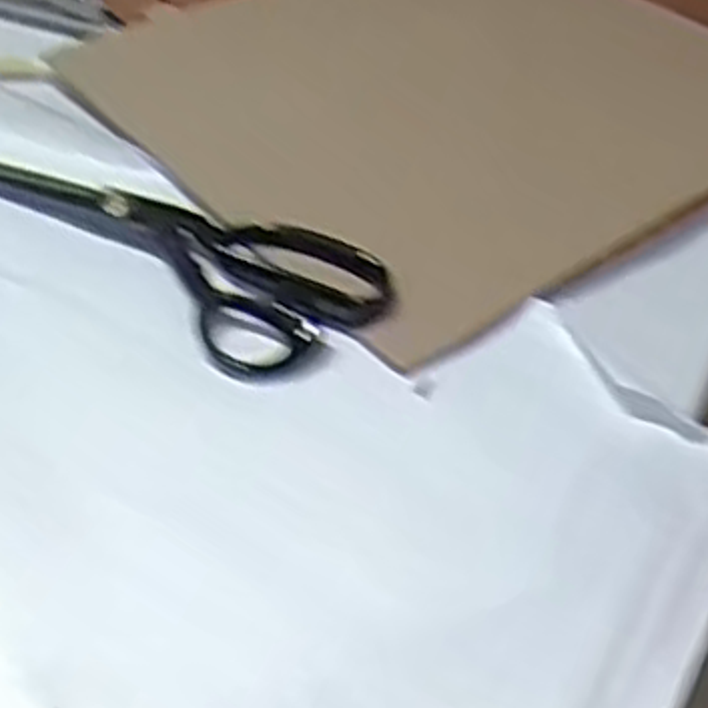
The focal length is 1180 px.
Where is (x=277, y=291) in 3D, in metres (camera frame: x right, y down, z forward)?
(-0.033, -0.028, 0.520)

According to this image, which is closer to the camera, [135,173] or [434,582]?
[434,582]

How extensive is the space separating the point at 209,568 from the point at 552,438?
0.14 metres

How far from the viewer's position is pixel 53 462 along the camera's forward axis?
1.494 feet

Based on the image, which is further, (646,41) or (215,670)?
(646,41)

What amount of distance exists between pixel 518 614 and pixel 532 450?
75 mm

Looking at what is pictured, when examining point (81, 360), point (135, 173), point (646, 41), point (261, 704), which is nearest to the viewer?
point (261, 704)

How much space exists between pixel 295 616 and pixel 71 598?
7.6 centimetres

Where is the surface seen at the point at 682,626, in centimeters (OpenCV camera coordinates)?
(11.6, 9.6, 41.8)

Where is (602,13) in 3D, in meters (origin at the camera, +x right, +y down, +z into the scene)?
(0.170, -0.233, 0.787)

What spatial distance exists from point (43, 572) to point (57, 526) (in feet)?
0.07

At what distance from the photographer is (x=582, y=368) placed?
0.50 metres

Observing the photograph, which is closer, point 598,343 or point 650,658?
point 650,658

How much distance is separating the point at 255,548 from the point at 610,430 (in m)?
0.15

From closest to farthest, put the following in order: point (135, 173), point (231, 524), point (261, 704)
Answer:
point (261, 704), point (231, 524), point (135, 173)

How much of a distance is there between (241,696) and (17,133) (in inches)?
13.63

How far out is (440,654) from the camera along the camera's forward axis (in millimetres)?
403

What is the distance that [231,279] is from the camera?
0.53 m

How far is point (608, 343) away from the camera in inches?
20.15

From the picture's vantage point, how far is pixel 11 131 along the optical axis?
2.016ft

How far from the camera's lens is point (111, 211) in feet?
1.83

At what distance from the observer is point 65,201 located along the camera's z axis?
567mm

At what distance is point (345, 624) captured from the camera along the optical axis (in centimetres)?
41.0
